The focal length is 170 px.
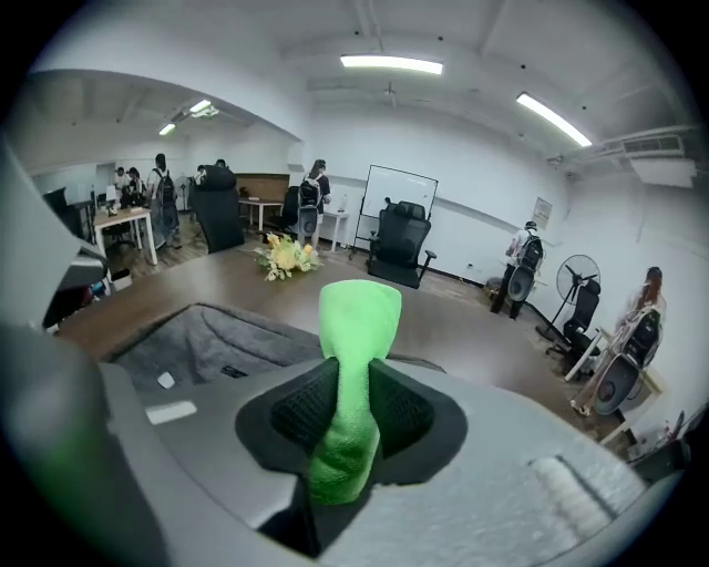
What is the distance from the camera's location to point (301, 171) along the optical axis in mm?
3078

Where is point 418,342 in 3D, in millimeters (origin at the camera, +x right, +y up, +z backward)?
(136, -143, -341)

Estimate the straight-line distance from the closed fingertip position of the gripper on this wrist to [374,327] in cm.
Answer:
2.8

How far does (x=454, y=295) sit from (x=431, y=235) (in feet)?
3.964

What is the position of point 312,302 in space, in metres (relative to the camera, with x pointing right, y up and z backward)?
(-0.107, -0.063, -0.407)

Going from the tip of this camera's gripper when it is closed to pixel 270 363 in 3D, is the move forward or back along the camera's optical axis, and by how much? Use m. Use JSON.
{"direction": "forward", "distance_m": 0.080}

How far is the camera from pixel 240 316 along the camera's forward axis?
231mm

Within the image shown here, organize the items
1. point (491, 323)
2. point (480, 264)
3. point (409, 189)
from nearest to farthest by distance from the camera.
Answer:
point (491, 323), point (409, 189), point (480, 264)

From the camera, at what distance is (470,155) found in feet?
7.323

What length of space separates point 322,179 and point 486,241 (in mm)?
3156

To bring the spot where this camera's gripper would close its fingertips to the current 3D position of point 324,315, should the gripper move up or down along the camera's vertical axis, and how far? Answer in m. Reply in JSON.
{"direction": "up", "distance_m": 0.025}

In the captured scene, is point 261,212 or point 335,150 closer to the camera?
point 335,150

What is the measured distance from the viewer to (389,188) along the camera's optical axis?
261.3cm

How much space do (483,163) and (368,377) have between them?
3.742 m

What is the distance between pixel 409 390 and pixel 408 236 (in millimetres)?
1844

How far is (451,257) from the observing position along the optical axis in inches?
119.21

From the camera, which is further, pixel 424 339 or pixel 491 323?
pixel 491 323

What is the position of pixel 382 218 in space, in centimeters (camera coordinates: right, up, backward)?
(43.8, 95.8, -263.2)

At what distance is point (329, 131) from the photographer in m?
2.662

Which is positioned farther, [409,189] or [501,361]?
[409,189]

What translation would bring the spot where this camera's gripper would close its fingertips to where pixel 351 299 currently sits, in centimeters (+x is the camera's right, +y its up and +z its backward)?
(0.4, 3.7, -1.1)

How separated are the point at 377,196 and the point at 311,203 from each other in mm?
1121

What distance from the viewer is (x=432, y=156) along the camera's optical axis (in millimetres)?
2441

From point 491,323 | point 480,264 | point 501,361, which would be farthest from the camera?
point 480,264

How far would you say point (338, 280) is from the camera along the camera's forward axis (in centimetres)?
53.7

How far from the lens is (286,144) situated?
2.964 m

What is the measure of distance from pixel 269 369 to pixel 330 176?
11.918ft
